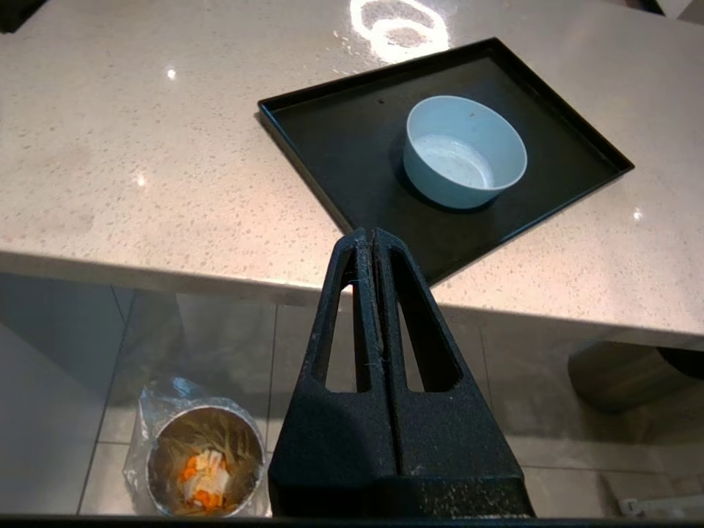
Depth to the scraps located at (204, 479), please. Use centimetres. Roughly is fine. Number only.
95
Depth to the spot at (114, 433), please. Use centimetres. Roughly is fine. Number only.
100
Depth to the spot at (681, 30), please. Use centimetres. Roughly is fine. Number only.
82
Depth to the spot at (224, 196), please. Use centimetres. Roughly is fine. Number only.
41
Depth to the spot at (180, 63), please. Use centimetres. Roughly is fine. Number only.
48
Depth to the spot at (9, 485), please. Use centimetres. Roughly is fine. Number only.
55
